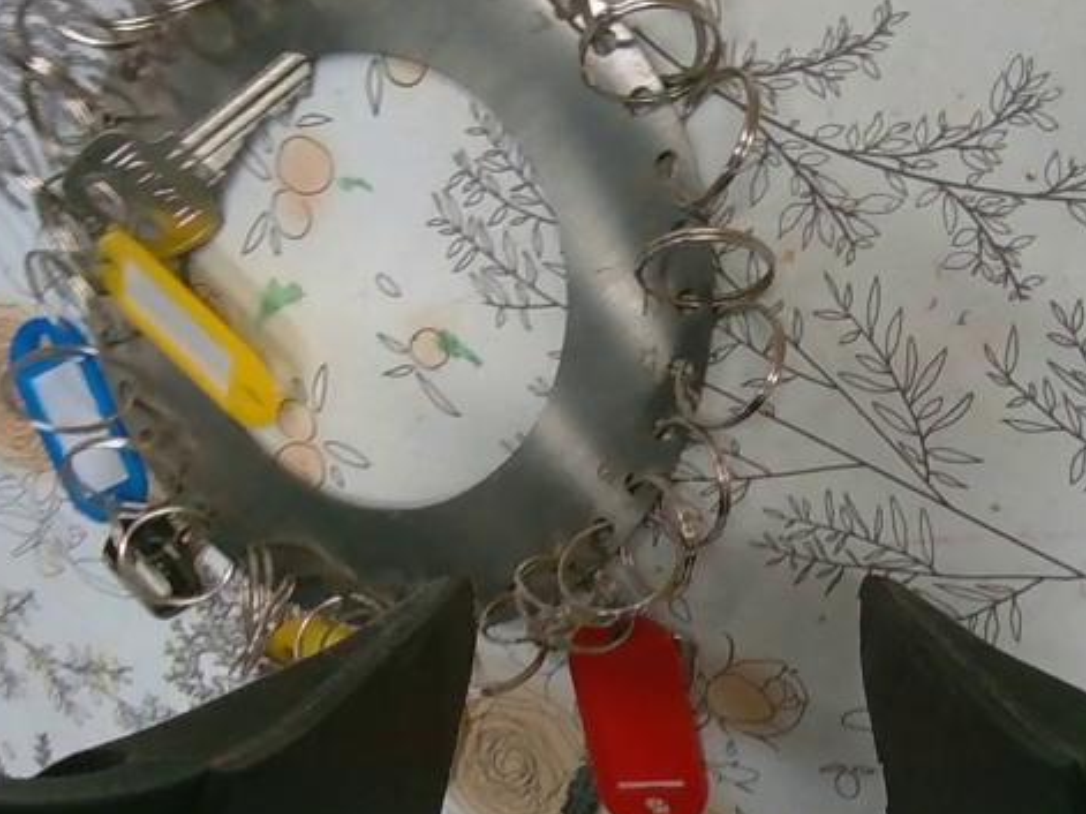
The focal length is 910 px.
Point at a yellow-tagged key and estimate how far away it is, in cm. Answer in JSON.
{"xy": [160, 305], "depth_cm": 17.9}
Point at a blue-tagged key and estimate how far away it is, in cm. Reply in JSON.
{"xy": [63, 390], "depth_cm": 20.2}
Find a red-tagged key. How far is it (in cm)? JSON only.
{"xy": [642, 743], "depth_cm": 17.4}
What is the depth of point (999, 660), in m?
0.106
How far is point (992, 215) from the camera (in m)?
0.140
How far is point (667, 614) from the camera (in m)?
0.173
